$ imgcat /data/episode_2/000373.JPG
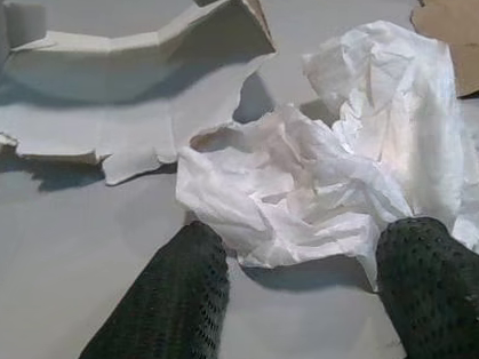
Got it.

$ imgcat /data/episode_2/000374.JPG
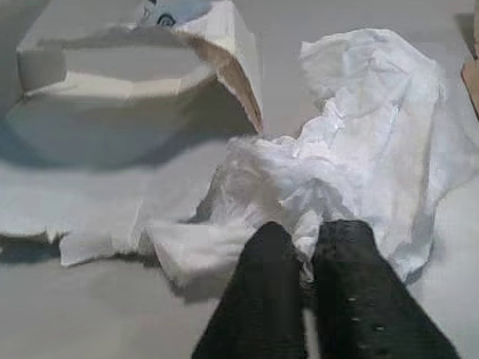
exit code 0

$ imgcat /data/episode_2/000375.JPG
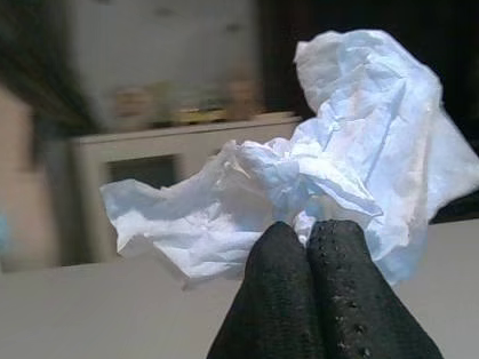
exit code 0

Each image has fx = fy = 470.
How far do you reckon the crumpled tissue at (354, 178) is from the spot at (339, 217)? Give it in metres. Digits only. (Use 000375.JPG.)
0.015
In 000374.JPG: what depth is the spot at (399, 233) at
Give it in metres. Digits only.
0.105
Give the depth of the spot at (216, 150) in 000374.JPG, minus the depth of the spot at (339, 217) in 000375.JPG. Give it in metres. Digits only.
0.050
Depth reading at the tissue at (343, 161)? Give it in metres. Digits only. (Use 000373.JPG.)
0.102
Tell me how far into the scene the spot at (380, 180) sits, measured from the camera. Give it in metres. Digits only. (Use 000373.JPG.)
0.100
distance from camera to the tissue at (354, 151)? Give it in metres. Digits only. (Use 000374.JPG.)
0.117
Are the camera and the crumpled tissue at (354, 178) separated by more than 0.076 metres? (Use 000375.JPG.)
yes
